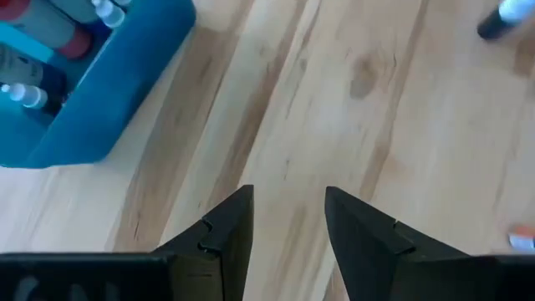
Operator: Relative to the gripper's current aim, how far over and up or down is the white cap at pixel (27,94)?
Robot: 0.194 m to the left and 0.027 m up
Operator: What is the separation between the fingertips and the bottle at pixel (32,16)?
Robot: about 0.234 m
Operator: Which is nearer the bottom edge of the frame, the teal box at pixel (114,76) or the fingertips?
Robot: the fingertips
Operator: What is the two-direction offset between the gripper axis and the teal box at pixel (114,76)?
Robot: 0.120 m to the left and 0.041 m up
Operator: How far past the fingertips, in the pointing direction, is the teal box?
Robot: about 0.099 m
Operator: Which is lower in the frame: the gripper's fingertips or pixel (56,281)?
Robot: pixel (56,281)
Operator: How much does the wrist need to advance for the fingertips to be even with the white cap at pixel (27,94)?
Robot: about 0.109 m
